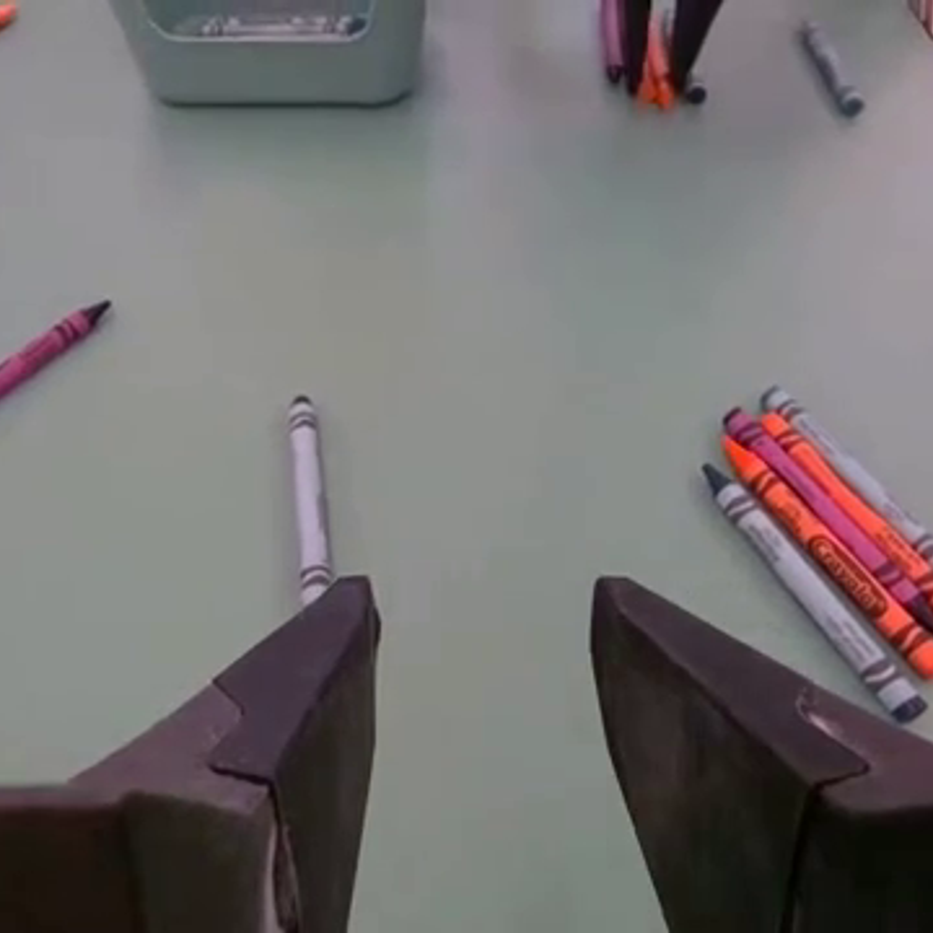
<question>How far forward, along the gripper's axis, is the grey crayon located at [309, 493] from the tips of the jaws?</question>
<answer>16.1 centimetres</answer>
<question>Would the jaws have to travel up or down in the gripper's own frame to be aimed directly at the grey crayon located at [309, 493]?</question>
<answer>down</answer>
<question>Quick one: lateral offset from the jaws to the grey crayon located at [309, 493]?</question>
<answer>4.3 centimetres left</answer>
